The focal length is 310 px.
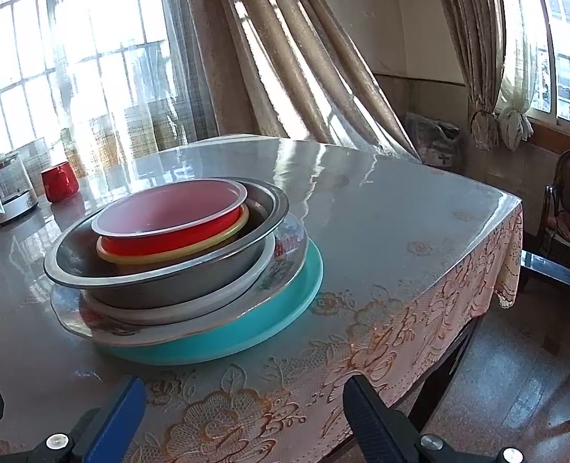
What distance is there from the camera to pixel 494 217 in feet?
1.248

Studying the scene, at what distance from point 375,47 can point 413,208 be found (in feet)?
6.945

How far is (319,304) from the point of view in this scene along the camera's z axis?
23.6 cm

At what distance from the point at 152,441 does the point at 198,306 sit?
85 mm

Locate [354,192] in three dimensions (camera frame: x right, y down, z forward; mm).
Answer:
(104, -61, 461)

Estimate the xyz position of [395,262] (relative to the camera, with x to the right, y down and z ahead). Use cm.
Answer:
(10.6, 2.6, 28.6)

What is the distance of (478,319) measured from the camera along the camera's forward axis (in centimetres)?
44.4

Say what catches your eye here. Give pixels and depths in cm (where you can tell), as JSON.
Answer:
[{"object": "red bowl", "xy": [169, 224]}, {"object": "teal plate", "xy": [250, 328], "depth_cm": 17.7}, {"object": "white dish", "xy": [199, 305], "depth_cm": 16.6}, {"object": "yellow bowl", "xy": [174, 254], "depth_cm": 17.2}, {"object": "glass kettle", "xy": [7, 190]}, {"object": "floral plate", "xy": [287, 261], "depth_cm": 20.7}]

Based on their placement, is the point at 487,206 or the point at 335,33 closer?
the point at 487,206

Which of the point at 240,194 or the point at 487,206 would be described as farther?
the point at 487,206

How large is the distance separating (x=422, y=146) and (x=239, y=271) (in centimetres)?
226.5

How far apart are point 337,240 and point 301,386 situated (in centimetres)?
18.8

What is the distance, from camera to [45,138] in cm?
95.3

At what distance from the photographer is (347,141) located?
137.8 cm

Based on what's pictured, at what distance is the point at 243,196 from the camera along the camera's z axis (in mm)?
207

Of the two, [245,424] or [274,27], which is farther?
[274,27]

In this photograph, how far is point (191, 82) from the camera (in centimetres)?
119.0

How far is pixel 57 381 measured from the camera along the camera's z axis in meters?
0.167
